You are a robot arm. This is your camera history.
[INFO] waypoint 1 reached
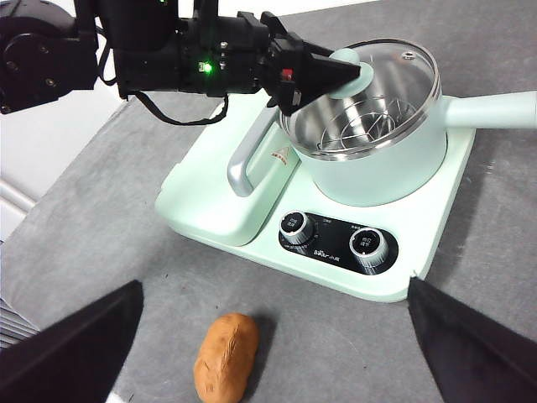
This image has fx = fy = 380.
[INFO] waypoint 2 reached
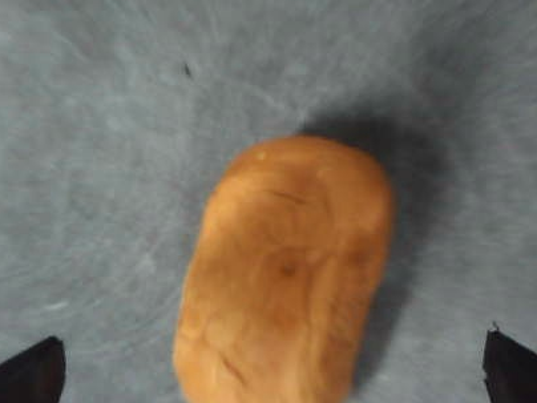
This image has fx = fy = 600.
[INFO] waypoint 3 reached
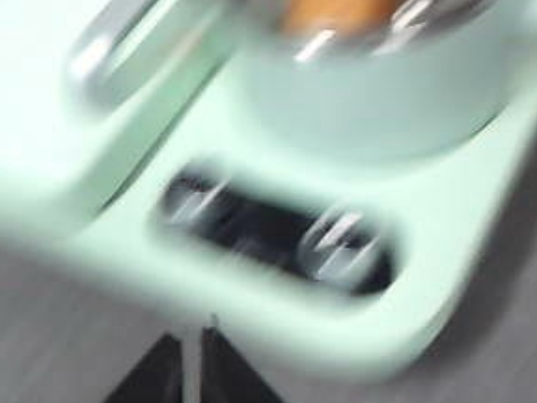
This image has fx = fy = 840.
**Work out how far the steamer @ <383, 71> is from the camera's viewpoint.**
389 millimeters.

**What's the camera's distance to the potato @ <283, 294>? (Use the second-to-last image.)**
145 millimeters.

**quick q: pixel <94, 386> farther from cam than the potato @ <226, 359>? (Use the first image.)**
no

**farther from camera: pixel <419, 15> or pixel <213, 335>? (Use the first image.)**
The farther one is pixel <419, 15>.

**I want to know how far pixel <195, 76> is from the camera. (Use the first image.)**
Roughly 312 millimeters.

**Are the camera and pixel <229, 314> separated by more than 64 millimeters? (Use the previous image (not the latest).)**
yes

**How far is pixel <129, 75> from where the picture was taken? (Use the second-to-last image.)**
About 209 millimeters.

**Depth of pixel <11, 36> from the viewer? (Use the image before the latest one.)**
Depth: 223 millimeters.

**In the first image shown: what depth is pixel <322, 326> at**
Close to 406 millimeters.

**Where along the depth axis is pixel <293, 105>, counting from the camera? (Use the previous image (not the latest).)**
It's about 192 millimeters away.

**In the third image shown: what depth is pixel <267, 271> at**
414 millimeters.

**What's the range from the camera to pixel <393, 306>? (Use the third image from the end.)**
Somewhere near 385 millimeters.

